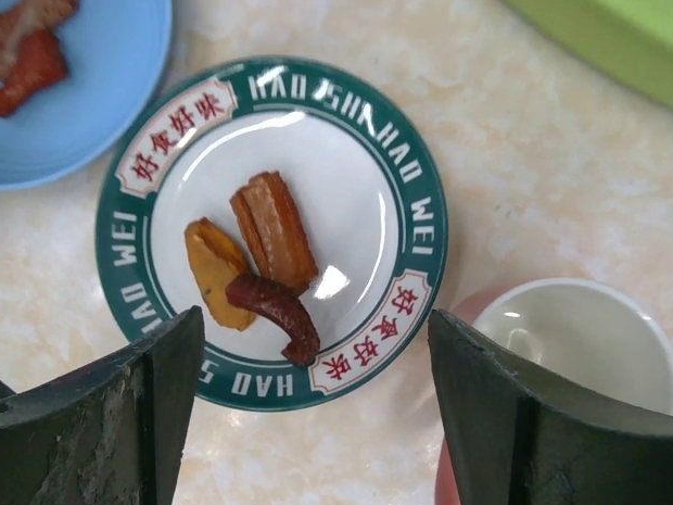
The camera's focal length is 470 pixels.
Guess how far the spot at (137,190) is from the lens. The spot at (137,190) sits 275 millimeters from the camera.
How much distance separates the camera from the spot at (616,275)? Looking through the camera, the spot at (616,275) is about 274 millimeters away.
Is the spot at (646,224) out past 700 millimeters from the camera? no
